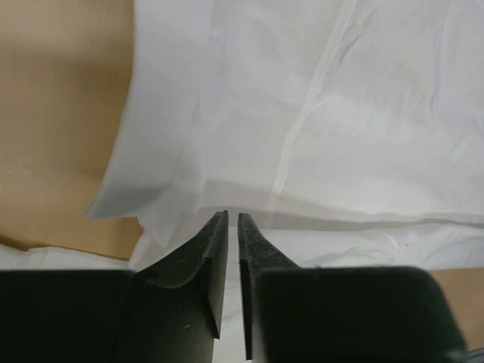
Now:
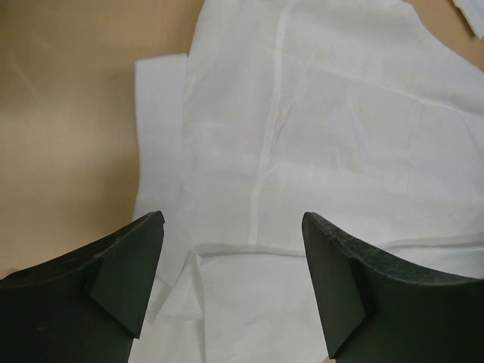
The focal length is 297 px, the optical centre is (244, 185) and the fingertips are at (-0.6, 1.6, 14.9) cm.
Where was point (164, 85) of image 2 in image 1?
out of view
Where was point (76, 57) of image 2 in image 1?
out of view
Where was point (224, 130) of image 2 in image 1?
[272, 28]
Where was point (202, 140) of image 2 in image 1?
[238, 37]
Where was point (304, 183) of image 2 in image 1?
[355, 129]
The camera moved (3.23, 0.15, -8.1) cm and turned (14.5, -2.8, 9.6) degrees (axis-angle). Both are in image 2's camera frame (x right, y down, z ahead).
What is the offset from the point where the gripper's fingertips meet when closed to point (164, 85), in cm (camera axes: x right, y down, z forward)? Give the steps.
Same point in image 1: out of view, so can't triangulate
Depth by eye ~ 22.0 cm
Right of the camera = (x - centre x) * depth / focal length = (164 - 244) * 22.0 / 297 = -5.9 cm
Down from the camera = (y - centre y) * depth / focal length = (85 - 185) * 22.0 / 297 = -7.4 cm
Offset = (right, down, depth) - fingertips = (-5.9, -7.4, 22.0) - (-0.6, 1.6, 14.9) = (-5.3, -9.0, 7.1) cm
Between the fingers? no
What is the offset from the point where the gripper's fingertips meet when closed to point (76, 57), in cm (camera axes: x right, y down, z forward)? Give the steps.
Same point in image 1: out of view, so can't triangulate
Depth by eye ~ 23.5 cm
Right of the camera ~ -13.5 cm
Down from the camera ~ -10.3 cm
Offset = (right, down, depth) - fingertips = (-13.5, -10.3, 23.5) - (-0.6, 1.6, 14.9) = (-12.9, -11.9, 8.6) cm
Between the fingers? no
